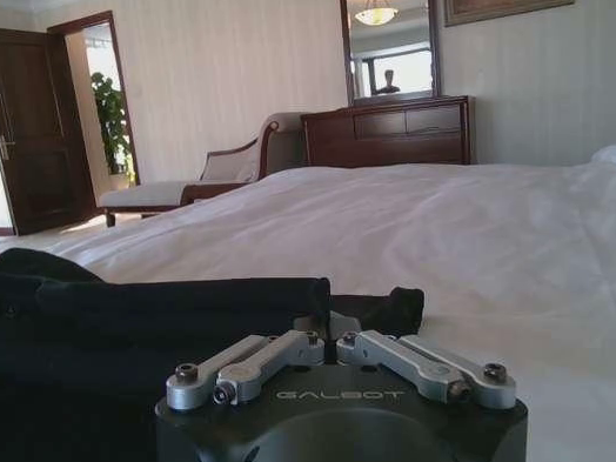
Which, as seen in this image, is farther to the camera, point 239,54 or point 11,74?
point 11,74

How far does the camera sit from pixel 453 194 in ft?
2.97

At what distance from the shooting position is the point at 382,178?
127.7 cm

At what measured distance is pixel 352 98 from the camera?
11.735ft

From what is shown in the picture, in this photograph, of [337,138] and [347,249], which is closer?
[347,249]

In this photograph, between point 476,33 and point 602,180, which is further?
point 476,33

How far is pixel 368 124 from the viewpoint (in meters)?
3.15

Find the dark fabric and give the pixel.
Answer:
[142, 312]

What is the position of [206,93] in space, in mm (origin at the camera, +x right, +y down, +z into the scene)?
(-933, -1263, 4172)

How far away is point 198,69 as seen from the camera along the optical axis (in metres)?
4.15

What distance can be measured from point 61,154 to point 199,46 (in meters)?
2.06

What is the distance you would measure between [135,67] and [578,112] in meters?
3.84

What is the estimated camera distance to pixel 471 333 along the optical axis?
389 millimetres

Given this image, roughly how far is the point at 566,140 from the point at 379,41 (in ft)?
4.90

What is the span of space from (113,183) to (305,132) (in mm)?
3196

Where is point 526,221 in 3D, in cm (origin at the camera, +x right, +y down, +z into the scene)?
(32.4, -1.4, 68.5)

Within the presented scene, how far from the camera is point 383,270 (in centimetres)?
56.5

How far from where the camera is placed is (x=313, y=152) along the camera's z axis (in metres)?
3.36
